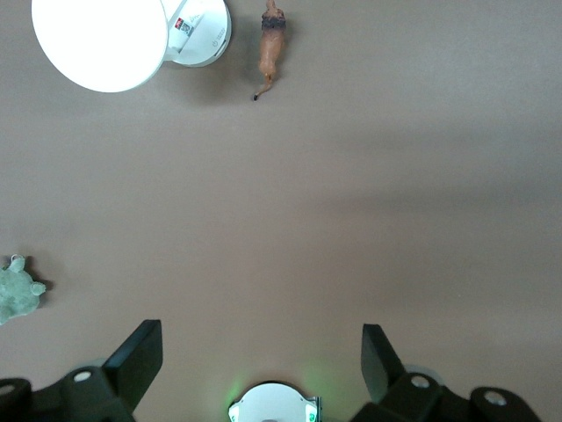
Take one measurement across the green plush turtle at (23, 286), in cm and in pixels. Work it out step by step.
Actual size: about 10.8 cm
Opposite edges: (23, 256), (23, 315)
Size in pixels = 315 - 256 = 59 px
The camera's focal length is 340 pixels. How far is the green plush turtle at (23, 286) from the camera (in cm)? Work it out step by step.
Depth = focal length * actual size / size in pixels = 340 * 10.8 / 59 = 62.2 cm
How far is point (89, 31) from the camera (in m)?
0.307
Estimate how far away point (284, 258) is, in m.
0.624
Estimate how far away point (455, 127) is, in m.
0.553
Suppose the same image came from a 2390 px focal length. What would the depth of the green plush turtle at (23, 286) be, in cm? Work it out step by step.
Depth = focal length * actual size / size in pixels = 2390 * 10.8 / 59 = 437.5 cm
